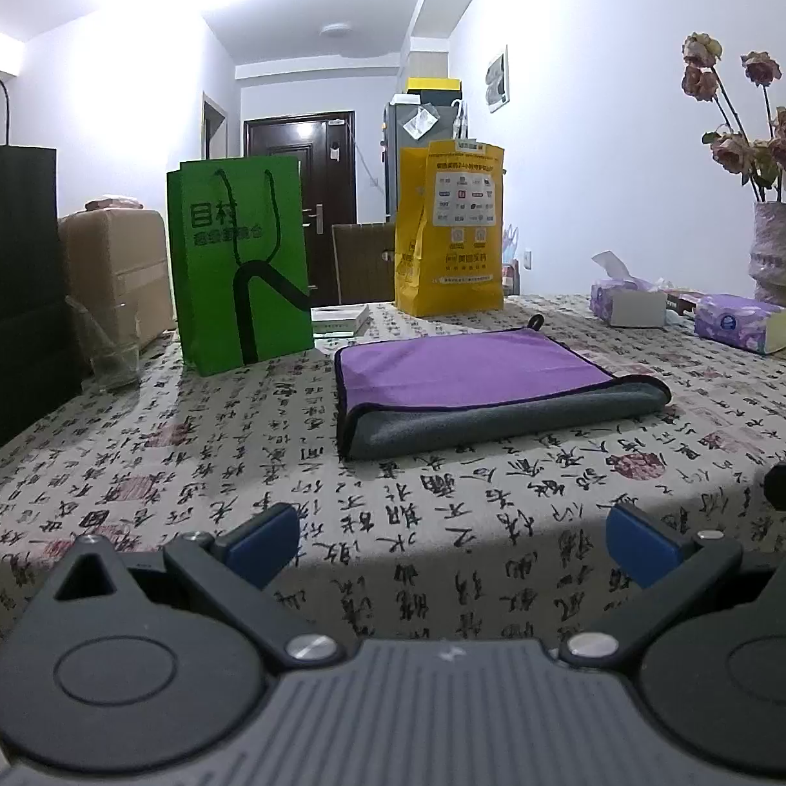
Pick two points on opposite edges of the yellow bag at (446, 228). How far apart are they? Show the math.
Physical size ≈ 19.3 cm
Edges: (396, 228), (502, 228)
Size in pixels = 502 - 396 = 106 px
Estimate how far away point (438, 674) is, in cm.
5.3
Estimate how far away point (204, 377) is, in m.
0.541
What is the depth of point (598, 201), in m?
1.545
